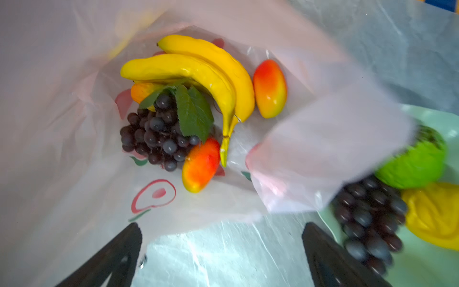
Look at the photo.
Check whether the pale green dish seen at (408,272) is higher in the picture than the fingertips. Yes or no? No.
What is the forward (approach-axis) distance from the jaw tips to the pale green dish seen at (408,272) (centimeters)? 5.1 cm.
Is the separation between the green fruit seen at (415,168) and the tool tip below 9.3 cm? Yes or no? No.
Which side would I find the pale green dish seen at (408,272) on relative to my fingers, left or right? Right.
